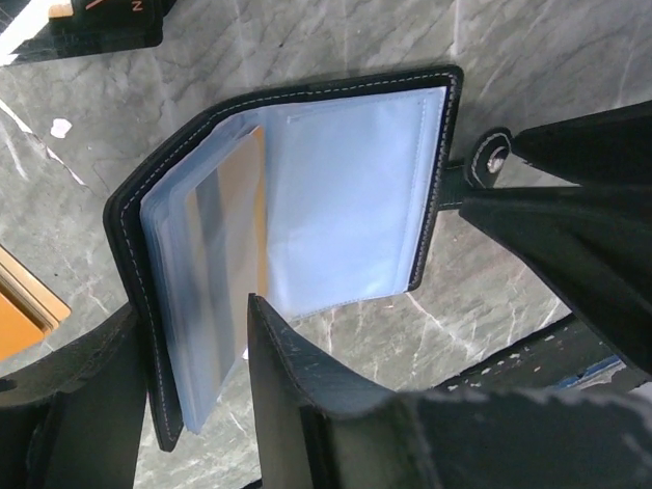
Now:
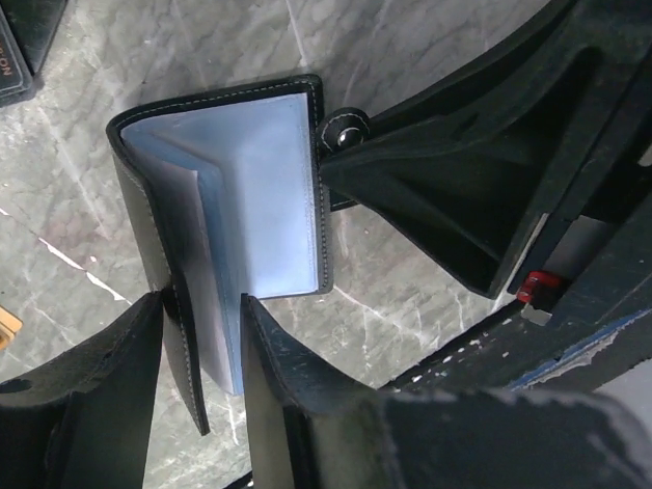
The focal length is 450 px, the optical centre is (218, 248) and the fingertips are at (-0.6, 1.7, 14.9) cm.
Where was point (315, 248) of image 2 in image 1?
[412, 253]
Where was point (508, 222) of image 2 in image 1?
out of view
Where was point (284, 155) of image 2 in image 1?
[403, 152]
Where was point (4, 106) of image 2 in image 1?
[114, 51]
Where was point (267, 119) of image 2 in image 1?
[396, 113]
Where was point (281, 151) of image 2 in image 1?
[400, 147]
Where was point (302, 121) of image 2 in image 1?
[433, 117]
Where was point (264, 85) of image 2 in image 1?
[403, 76]
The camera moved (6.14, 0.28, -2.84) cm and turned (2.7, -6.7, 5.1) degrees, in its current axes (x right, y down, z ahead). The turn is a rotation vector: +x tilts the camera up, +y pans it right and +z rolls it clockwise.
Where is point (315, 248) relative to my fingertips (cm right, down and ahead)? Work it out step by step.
Same point in image 1: (412, 253)
Lens distortion: small
Corrected for the turn = (412, 253) rotated by (-2.7, 6.7, -5.1) degrees = (479, 254)
Shift in x = 479 − 315 = 164 px
Pixels from centre = 479 − 218 = 261 px
Depth = (focal length × move right − pixels from centre × move ahead) ÷ shift = (450 × 6.14 − 261 × (-2.84)) ÷ 164 = (2763 − (-741.24)) ÷ 164 = 3504.24 ÷ 164 = 21.4 cm
Right of the camera = (x − centre x) × depth ÷ focal length = (315 − 218) × 21.4 ÷ 450 = 4.6 cm
Down from the camera = (y − centre y) × depth ÷ focal length = (248 − 248) × 21.4 ÷ 450 = 0.0 cm
Offset = (right, down, depth) − fingertips = (4.6, 0.0, 21.4) − (-0.6, 1.7, 14.9) = (5.2, -1.7, 6.5) cm
Is that point where the fingertips would close? no
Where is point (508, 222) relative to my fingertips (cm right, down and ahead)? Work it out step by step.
Same point in image 1: out of view, so can't triangulate
Depth by eye ≈ 13.3 cm
Right of the camera = (x − centre x) × depth ÷ focal length = (508 − 218) × 13.3 ÷ 450 = 8.6 cm
Down from the camera = (y − centre y) × depth ÷ focal length = (222 − 248) × 13.3 ÷ 450 = -0.8 cm
Offset = (right, down, depth) − fingertips = (8.6, -0.8, 13.3) − (-0.6, 1.7, 14.9) = (9.2, -2.5, -1.6) cm
Is that point where the fingertips would close? no
